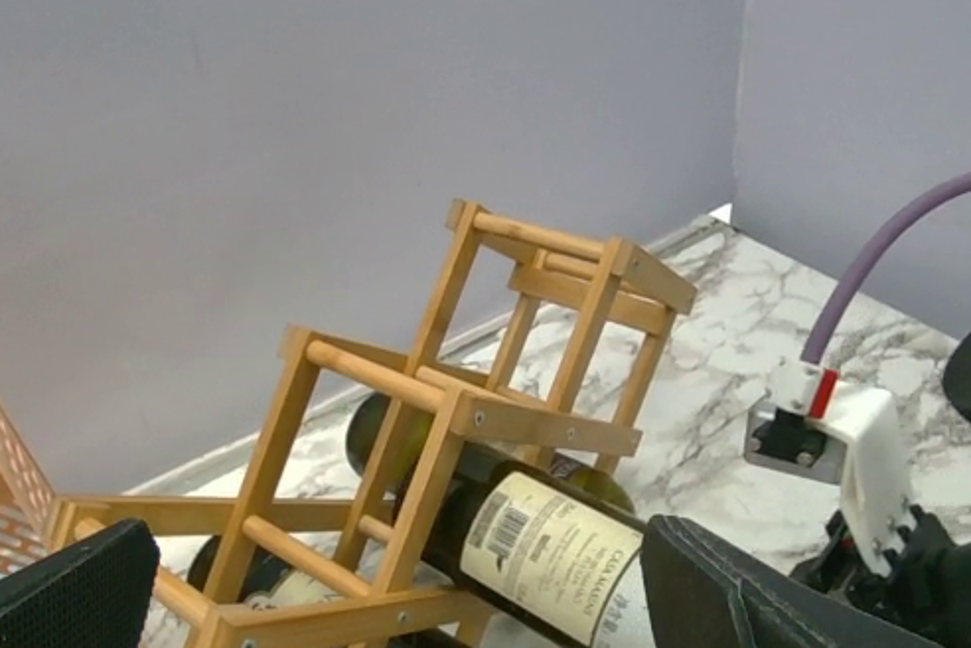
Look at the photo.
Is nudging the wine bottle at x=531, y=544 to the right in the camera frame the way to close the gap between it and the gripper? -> no
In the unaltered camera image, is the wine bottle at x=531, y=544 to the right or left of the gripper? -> right
